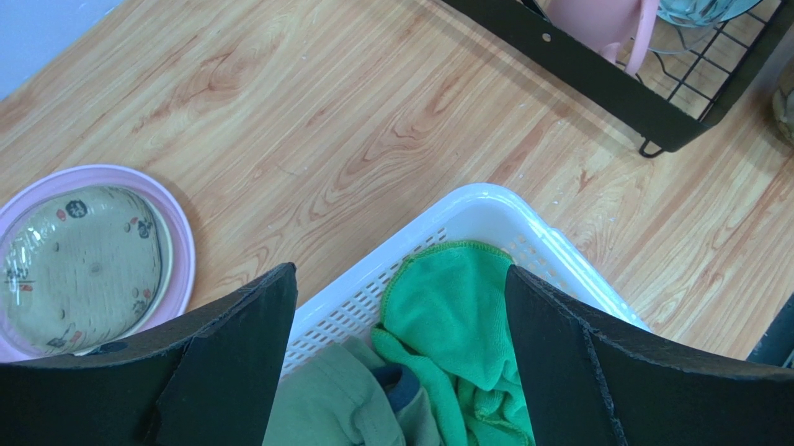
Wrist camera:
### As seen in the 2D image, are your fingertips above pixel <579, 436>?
Yes.

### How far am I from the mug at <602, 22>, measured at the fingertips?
About 29.8 cm.

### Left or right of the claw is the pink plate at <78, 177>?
Left.

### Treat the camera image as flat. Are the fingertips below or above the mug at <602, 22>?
Below.

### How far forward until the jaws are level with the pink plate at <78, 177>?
About 18.6 cm.

